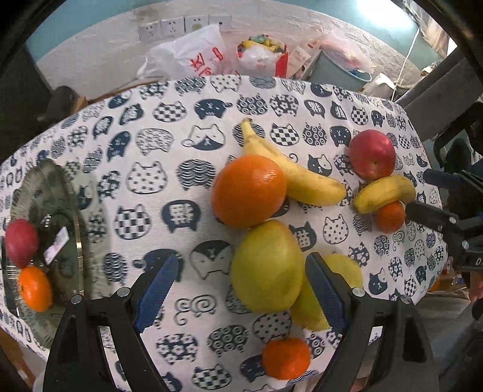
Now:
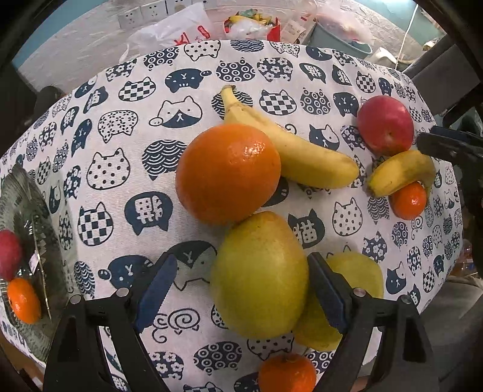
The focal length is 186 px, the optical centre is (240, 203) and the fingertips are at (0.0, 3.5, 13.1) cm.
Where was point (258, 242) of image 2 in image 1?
[267, 244]
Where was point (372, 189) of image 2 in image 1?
[356, 207]
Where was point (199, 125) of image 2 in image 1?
[222, 150]
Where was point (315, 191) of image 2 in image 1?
[310, 208]
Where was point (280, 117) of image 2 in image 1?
[286, 147]
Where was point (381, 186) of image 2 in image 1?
[364, 205]
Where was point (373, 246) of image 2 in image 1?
[357, 254]
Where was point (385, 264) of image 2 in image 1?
[367, 269]
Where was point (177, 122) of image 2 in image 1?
[205, 146]
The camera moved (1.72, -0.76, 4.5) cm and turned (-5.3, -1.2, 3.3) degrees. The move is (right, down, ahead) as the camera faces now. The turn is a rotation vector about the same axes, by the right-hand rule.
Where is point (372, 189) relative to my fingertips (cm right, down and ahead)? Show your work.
Match in image 1: (356, 207)
Lens distortion: too large to triangulate
Depth ≈ 15.2 cm
Right of the camera ≈ 13.3 cm
Down from the camera ≈ -1.4 cm
Offset = (right, down, depth) − fingertips = (13.3, -1.4, 15.2) − (0.0, 3.5, 13.1) = (13.3, -4.9, 2.1) cm
Is that point where the fingertips would close? no
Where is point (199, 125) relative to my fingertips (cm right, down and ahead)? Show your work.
Match in image 1: (222, 150)
Lens distortion: too large to triangulate
Depth ≈ 15.3 cm
Right of the camera ≈ -3.7 cm
Down from the camera ≈ -6.9 cm
Offset = (right, down, depth) − fingertips = (-3.7, -6.9, 15.3) − (0.0, 3.5, 13.1) = (-3.7, -10.4, 2.2) cm
Is that point where the fingertips would close? no
